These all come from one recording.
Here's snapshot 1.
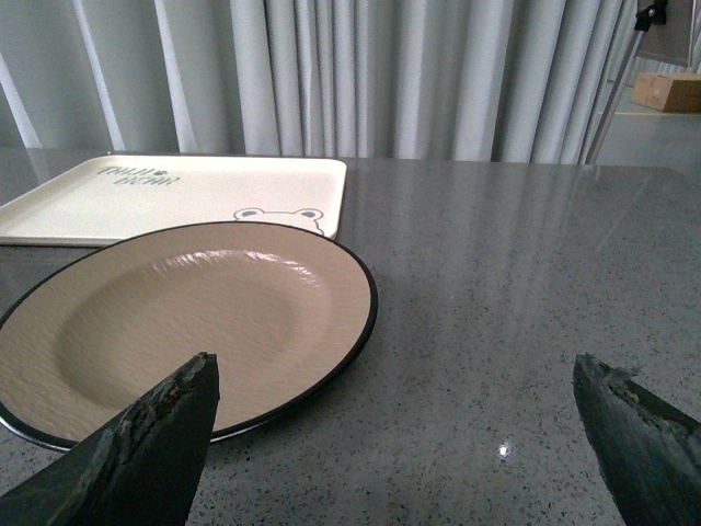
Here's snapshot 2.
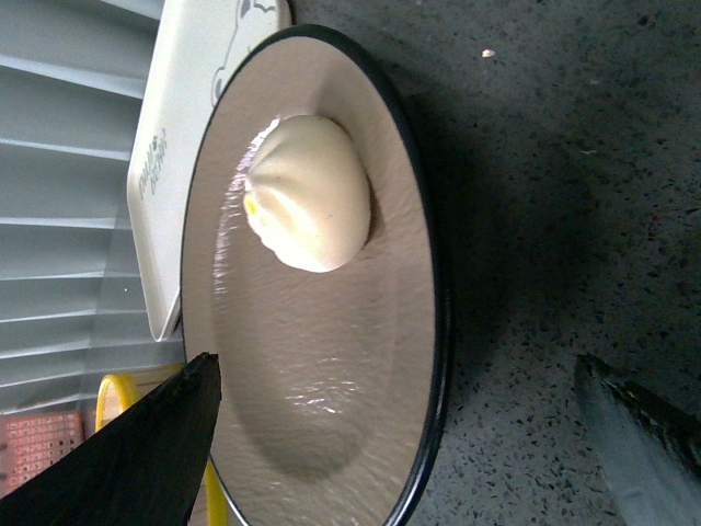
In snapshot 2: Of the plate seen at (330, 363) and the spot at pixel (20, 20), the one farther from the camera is the spot at pixel (20, 20).
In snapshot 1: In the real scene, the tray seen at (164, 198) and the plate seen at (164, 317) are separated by 28.7 cm, point to point.
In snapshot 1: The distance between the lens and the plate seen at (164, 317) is 30.6 cm.
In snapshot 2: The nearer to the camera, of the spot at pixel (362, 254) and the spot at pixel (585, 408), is the spot at pixel (585, 408).
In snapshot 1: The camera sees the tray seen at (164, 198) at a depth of 54.5 cm.
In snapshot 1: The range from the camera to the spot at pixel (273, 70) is 65.8 cm.
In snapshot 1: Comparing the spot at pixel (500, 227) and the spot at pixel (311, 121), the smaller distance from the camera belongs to the spot at pixel (500, 227).
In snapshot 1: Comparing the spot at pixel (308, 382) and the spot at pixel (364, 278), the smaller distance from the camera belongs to the spot at pixel (308, 382).
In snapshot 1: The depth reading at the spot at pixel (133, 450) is 6.8 cm.
